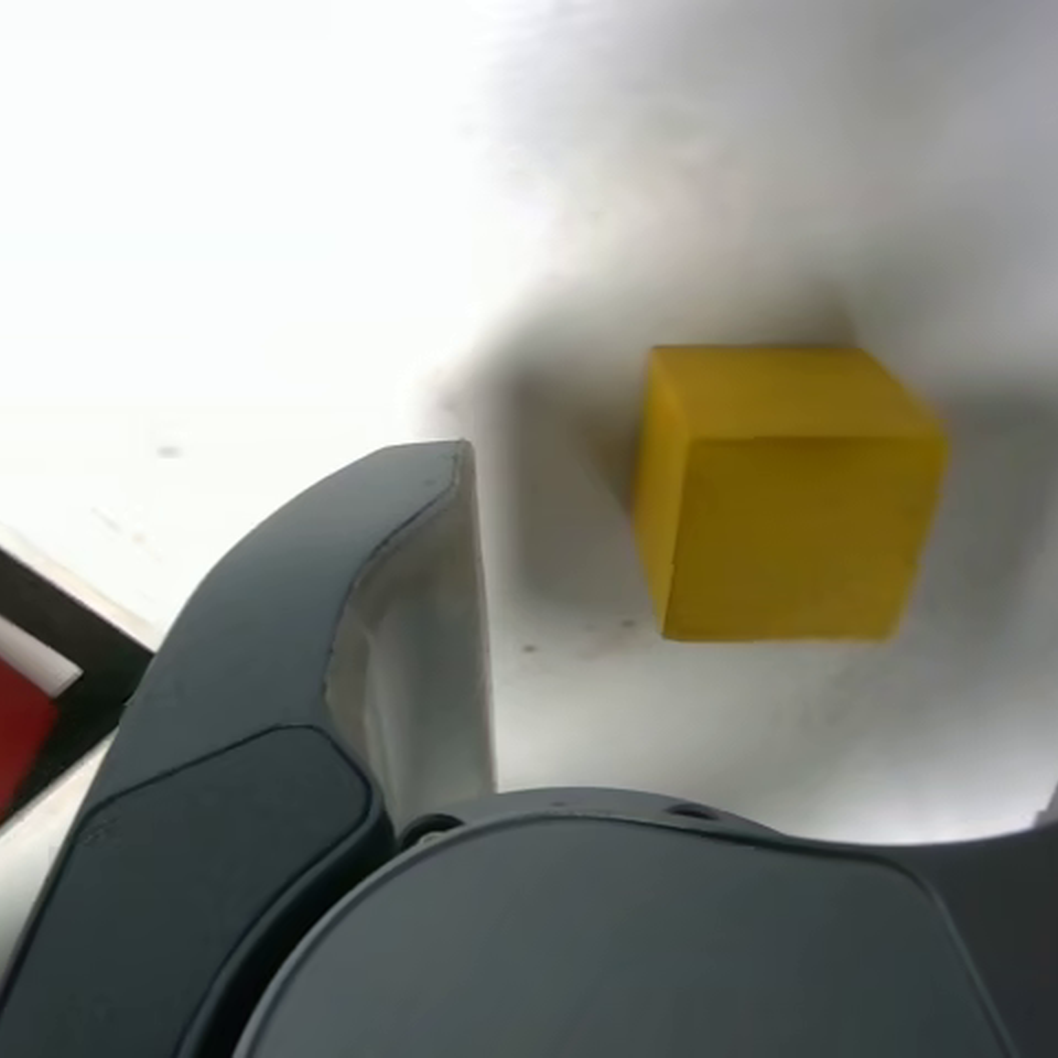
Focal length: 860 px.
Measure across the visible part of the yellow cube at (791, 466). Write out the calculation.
Physical span ≈ 5.4 cm
Opposite edges: (791, 347), (791, 640)
Span in the image = 640 - 347 = 293 px
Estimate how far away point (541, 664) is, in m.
0.21
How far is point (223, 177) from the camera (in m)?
0.15
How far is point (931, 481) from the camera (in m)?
0.13
